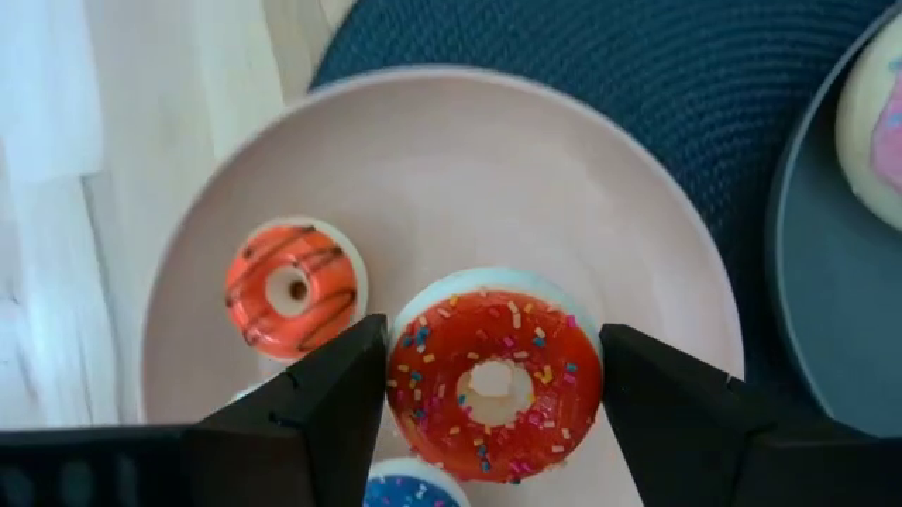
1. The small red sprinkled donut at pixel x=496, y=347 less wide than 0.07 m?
yes
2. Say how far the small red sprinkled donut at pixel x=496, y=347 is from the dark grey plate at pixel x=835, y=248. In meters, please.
0.149
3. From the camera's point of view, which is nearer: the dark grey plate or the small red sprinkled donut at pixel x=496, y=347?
small red sprinkled donut
